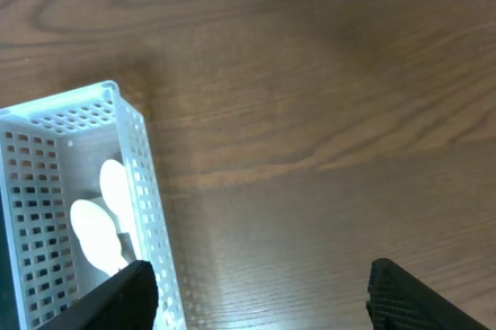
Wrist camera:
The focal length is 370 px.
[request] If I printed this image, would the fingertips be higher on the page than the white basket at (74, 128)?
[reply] no
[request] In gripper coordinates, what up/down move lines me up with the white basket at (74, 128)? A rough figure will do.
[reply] down 7 centimeters
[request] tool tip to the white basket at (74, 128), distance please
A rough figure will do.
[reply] 38 centimeters
